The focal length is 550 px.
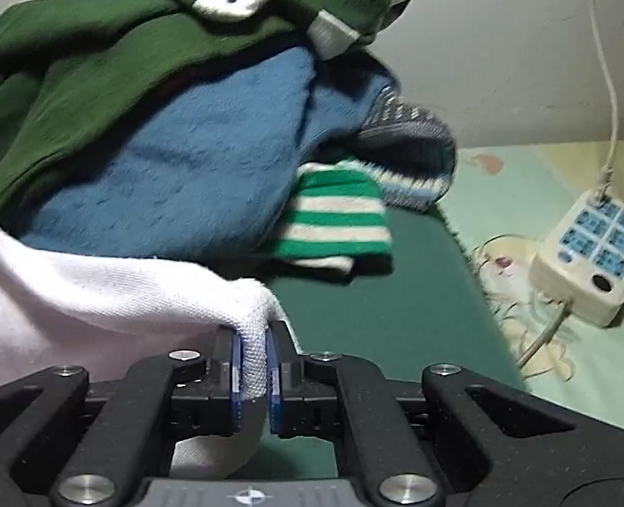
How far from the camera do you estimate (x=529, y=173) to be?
630 millimetres

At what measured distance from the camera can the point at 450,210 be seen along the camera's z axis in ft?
1.855

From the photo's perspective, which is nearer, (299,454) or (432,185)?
(299,454)

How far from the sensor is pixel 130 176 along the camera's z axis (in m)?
0.264

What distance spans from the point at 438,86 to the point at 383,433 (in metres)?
0.593

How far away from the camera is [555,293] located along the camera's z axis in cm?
47.0

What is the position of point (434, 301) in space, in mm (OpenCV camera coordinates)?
(69, 27, 302)

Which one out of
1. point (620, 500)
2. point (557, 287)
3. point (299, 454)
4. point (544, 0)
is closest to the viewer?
point (620, 500)

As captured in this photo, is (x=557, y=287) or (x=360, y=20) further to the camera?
(x=557, y=287)

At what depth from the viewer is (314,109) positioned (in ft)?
1.105

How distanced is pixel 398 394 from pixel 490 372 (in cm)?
19.5

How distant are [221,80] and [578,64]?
550 mm

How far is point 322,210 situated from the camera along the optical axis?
0.312 m

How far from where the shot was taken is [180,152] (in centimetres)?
26.9

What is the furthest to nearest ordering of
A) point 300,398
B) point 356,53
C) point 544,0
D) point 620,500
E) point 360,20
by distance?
point 544,0 → point 356,53 → point 360,20 → point 300,398 → point 620,500

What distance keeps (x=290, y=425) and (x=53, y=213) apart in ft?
0.685

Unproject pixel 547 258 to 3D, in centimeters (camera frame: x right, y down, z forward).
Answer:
(21.8, 0.8, 47.3)

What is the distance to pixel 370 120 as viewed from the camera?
0.359 meters

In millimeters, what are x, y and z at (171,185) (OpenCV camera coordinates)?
(-70, -33, 264)

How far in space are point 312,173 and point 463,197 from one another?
314mm

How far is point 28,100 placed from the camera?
30.2 cm

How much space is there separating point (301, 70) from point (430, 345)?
17.8 centimetres

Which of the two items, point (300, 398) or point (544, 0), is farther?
point (544, 0)
